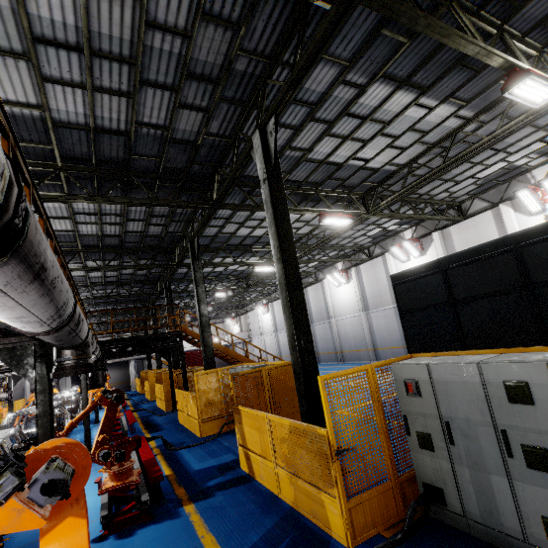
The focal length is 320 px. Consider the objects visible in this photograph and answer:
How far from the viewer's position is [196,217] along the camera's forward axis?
46.4 feet

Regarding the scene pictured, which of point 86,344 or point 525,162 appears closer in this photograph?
point 86,344

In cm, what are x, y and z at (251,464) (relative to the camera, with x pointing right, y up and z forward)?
(-50, -430, 690)

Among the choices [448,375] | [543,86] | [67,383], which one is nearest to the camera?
[448,375]

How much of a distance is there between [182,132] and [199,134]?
0.49 m

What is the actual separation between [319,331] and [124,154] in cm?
2568

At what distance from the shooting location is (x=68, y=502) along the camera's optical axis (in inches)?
78.2

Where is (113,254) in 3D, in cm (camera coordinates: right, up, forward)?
(-910, 103, 1782)

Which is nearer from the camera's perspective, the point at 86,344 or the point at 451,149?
the point at 86,344

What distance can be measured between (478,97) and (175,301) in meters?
31.4

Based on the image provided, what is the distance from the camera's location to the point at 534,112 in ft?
31.3

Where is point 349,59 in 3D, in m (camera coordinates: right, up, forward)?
(1.82, 5.14, 7.95)

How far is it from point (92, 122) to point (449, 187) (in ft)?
52.9

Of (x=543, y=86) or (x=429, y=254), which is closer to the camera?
(x=543, y=86)

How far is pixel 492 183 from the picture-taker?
56.6ft

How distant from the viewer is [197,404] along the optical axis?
36.5 feet

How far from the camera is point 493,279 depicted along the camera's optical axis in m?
8.58

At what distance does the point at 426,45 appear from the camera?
7.94 meters

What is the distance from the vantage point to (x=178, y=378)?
14.8m

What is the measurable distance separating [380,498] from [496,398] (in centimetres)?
224

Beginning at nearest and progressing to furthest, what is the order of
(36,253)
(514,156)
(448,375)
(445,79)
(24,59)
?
(36,253), (448,375), (24,59), (445,79), (514,156)

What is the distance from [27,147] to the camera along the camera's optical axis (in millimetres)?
8807

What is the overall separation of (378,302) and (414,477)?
68.8 feet
